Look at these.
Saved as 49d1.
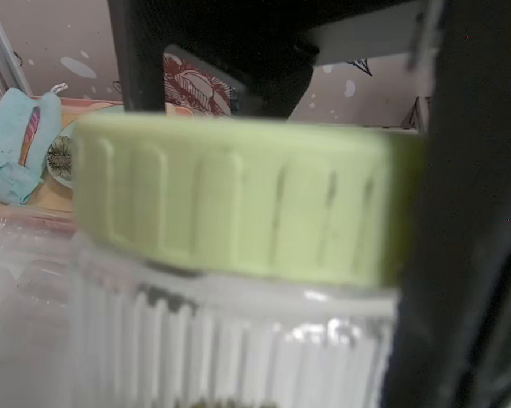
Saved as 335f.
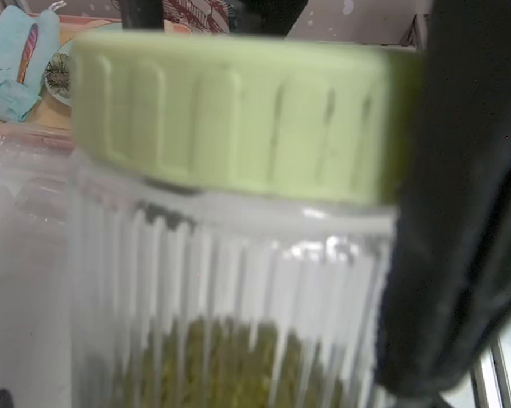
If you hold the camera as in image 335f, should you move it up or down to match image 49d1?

Up

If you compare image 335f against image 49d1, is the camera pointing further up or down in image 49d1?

Up

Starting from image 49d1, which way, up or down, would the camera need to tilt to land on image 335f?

Down

